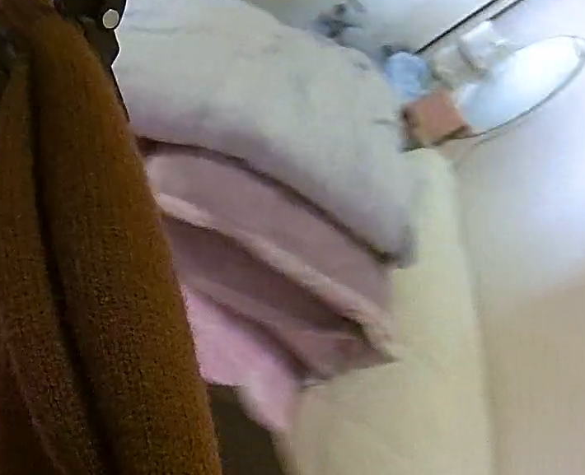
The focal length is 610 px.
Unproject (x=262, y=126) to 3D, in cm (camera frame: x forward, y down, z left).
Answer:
(93.1, -17.0, 4.2)

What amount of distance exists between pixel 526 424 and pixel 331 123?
58.1 centimetres

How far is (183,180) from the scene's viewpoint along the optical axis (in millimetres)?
898

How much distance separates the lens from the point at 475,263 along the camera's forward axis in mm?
1267

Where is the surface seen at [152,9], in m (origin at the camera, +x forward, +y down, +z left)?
(1.158, -0.466, 0.257)

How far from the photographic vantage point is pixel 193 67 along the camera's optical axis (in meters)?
0.993

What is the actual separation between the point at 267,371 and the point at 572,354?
522mm

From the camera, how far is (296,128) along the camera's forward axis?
96.0 centimetres

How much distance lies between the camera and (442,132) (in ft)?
5.593

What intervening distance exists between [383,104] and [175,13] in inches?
18.03

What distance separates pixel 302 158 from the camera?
94.9cm

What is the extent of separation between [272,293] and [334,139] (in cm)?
27.0

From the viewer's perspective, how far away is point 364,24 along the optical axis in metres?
1.871

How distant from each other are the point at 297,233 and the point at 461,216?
598 millimetres

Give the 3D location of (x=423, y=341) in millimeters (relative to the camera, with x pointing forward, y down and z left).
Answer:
(1020, 168, -225)

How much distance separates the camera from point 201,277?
37.93 inches

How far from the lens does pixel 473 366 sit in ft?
3.320

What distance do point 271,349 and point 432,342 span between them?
0.276 meters
